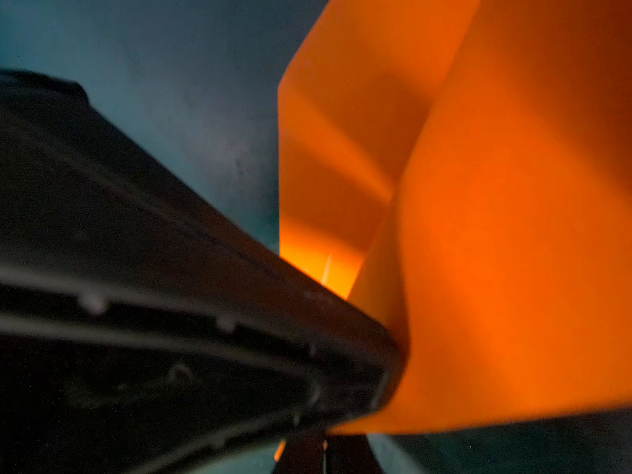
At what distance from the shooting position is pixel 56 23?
0.657 feet

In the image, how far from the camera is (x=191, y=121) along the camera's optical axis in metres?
0.124

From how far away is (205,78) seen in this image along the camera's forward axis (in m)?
0.114

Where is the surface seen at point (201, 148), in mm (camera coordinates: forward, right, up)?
(124, -54, 39)

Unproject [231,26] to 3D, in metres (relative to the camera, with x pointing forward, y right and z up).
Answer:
(0.100, -0.034, 0.078)

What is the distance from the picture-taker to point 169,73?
128 millimetres

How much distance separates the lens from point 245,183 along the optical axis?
111 millimetres

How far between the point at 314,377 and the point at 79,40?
0.864 feet

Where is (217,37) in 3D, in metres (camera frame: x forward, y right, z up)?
(0.106, -0.041, 0.078)

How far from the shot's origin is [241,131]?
107 mm

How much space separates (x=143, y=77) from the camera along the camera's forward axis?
0.465ft

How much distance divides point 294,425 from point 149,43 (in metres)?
0.173

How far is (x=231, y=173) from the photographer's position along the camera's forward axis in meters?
0.114

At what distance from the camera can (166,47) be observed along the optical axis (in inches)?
4.98

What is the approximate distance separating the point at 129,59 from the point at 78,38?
78 millimetres

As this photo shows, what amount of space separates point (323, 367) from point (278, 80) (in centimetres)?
8.8
